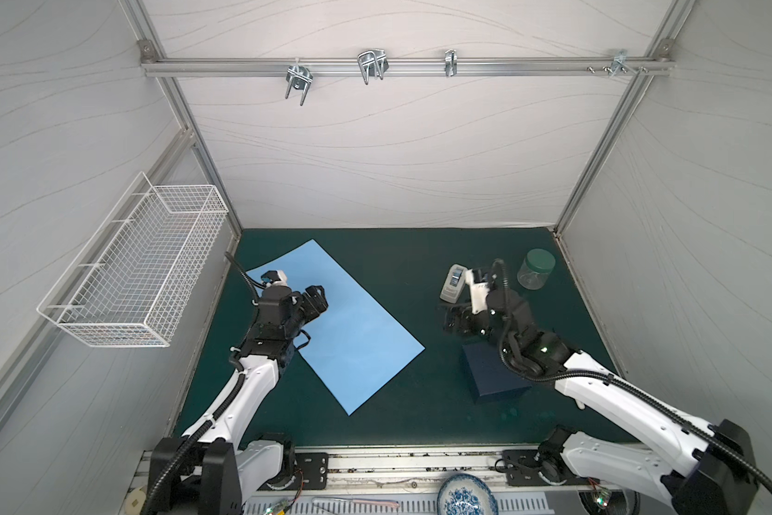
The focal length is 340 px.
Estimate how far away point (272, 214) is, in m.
1.228
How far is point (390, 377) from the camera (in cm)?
88.9
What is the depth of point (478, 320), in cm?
69.2
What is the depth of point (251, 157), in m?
1.039
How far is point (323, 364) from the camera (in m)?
0.897
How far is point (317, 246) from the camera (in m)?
1.195
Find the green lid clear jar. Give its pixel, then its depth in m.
(534, 272), 1.028 m
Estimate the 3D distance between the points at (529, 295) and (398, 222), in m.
0.513
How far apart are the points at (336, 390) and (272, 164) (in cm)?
69.6
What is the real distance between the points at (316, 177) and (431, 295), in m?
0.531
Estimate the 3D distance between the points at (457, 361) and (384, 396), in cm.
22.3
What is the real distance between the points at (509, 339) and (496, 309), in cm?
5.8
